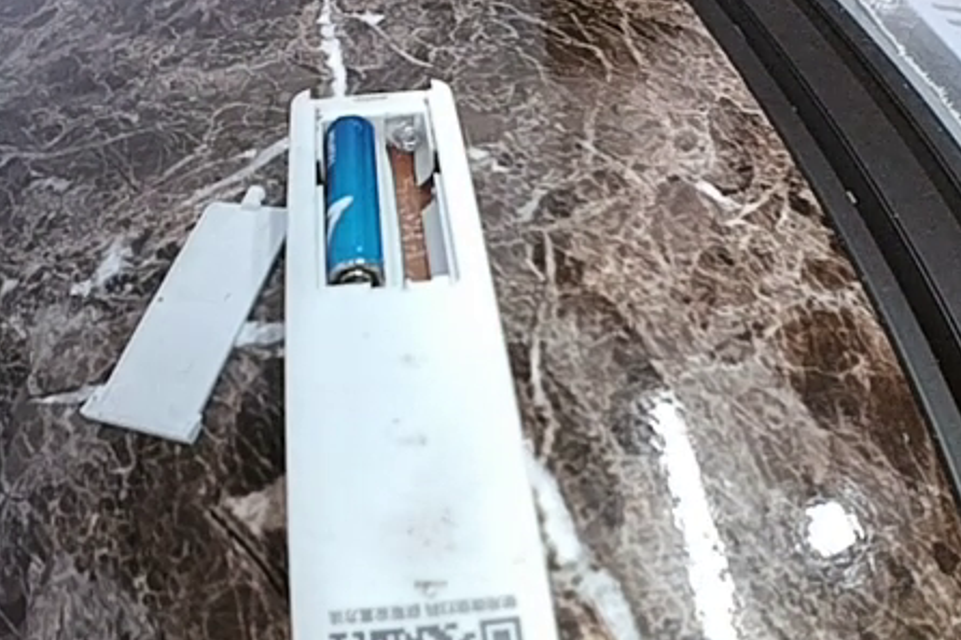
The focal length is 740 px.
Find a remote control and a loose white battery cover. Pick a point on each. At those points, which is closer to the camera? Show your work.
Remote control: pixel (416, 526), depth ≈ 9.8 cm
Loose white battery cover: pixel (190, 322), depth ≈ 14.9 cm
Comparison: 9.8 < 14.9
Answer: remote control
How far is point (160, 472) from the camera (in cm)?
13.3
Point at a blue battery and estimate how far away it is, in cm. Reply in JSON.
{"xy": [354, 199], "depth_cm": 12.8}
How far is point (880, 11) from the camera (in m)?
0.19
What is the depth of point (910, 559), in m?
0.11
